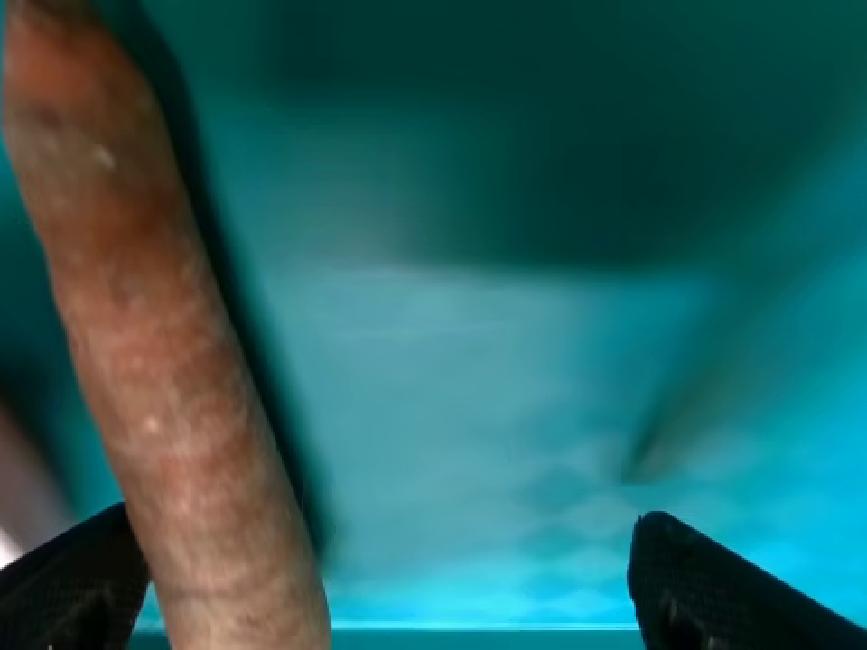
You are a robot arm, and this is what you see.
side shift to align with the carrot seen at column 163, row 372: Left: 2.7 centimeters.
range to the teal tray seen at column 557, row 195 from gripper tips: 5.9 centimeters.
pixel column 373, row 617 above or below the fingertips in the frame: Below.
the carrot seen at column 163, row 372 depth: 7.3 centimeters.
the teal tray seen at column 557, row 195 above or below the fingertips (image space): Above.
